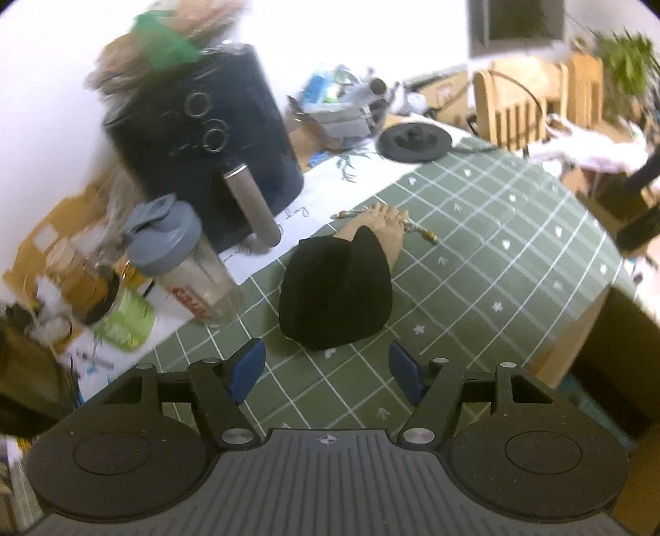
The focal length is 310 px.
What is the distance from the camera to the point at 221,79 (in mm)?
303

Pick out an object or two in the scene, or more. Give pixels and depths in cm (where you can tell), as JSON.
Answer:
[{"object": "tan pouch", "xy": [386, 235]}, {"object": "green checked cloth", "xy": [474, 248], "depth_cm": 39.5}, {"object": "black hat", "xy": [334, 297], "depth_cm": 27.8}, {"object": "beaded drawstring", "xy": [417, 229], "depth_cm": 43.3}]

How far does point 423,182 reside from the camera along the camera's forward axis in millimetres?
493

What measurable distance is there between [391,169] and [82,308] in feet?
1.80

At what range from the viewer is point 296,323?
1.014ft

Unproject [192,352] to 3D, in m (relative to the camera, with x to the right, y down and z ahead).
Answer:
(-0.191, 0.109, 0.392)

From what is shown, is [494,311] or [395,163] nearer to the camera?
[494,311]

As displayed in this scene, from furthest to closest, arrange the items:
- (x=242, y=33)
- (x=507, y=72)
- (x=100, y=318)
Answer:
(x=242, y=33)
(x=507, y=72)
(x=100, y=318)

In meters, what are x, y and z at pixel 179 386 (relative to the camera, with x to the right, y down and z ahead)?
(-0.047, 0.036, 0.086)

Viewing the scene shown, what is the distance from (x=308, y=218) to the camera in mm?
494

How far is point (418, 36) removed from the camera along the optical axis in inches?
29.74

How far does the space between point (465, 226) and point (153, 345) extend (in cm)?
50.9

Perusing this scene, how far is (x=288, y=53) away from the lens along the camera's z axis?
0.63 metres

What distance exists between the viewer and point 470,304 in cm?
35.0

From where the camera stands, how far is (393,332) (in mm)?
354

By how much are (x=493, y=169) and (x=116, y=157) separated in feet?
2.65

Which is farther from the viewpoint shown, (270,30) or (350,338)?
(270,30)

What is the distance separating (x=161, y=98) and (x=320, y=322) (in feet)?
1.03
